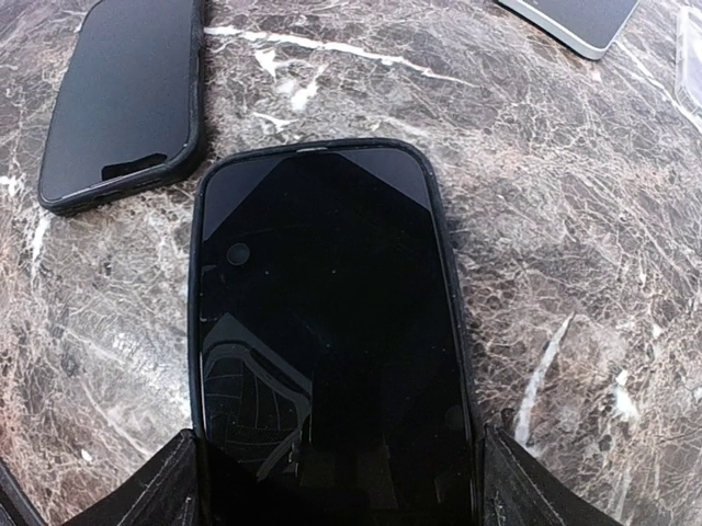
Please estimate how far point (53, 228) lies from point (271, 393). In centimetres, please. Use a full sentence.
The distance from point (53, 228) to point (271, 393) is 11.5 cm.
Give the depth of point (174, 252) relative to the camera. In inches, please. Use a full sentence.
The camera is separated from point (174, 252) by 4.6 in.
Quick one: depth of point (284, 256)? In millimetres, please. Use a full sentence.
Point (284, 256) is at a depth of 107 mm.
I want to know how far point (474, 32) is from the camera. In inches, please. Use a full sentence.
The camera sees point (474, 32) at a depth of 5.7 in.
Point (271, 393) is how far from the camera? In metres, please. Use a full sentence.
Seen from the camera, point (271, 393) lies at a depth of 0.096 m.
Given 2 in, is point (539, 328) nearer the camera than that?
No
